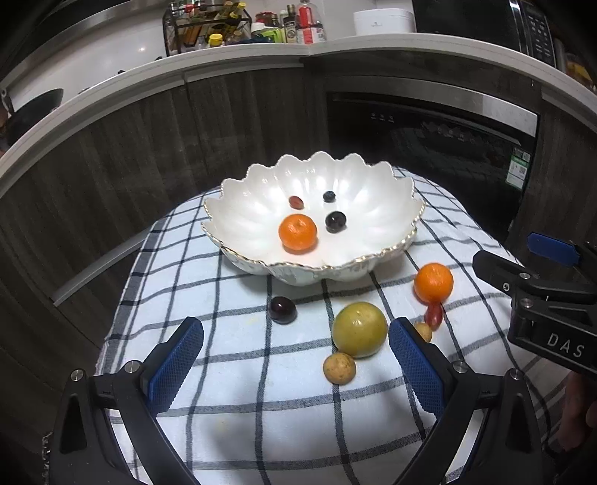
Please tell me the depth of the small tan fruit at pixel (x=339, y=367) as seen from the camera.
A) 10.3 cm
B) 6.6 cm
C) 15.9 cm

C

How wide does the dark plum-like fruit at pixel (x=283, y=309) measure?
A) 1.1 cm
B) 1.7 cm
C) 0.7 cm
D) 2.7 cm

D

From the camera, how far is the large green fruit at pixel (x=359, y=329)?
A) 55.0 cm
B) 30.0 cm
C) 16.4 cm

C

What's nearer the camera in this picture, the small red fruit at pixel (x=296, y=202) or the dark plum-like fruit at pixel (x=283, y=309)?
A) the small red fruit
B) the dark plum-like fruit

B

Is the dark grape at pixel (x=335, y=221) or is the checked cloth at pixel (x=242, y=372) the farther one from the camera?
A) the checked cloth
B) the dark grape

B

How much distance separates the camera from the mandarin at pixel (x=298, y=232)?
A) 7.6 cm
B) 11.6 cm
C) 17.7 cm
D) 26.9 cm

D

